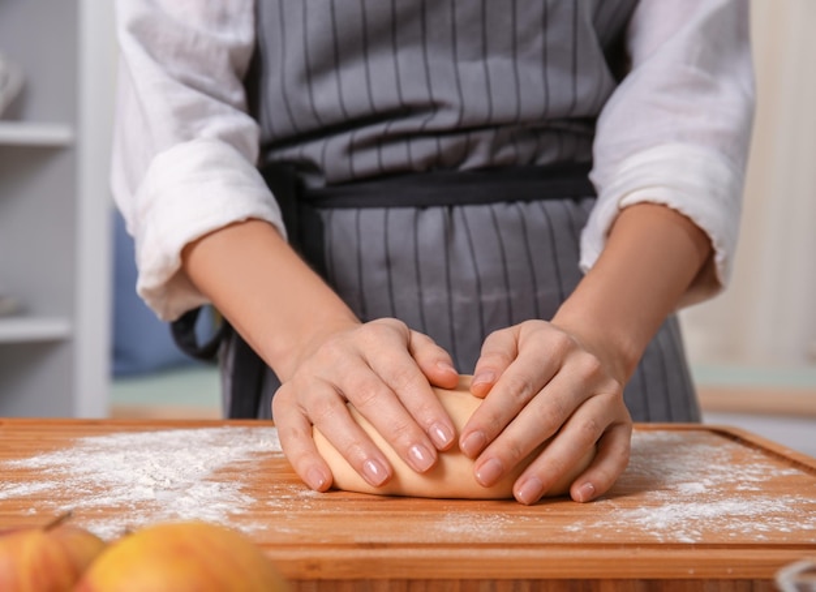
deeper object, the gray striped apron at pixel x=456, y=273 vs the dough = gray striped apron
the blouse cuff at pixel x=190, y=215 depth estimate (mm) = 1109
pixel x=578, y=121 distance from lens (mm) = 1280
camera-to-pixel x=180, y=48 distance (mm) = 1215
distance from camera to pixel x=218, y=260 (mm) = 1106
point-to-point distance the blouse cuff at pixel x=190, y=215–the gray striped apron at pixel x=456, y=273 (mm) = 221
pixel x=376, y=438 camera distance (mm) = 951
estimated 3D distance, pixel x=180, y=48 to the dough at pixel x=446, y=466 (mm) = 443
